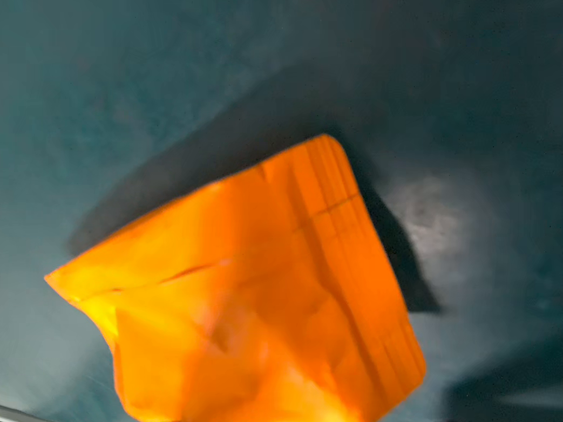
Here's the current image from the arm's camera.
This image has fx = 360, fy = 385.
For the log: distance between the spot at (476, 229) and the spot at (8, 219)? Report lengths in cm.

17.4 cm.

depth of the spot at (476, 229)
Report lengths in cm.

7.3 cm.

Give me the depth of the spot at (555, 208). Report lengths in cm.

6.5 cm.

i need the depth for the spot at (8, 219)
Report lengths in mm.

155 mm.

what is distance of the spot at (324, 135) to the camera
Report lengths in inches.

3.0 in.

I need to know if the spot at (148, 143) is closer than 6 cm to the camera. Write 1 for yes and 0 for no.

0

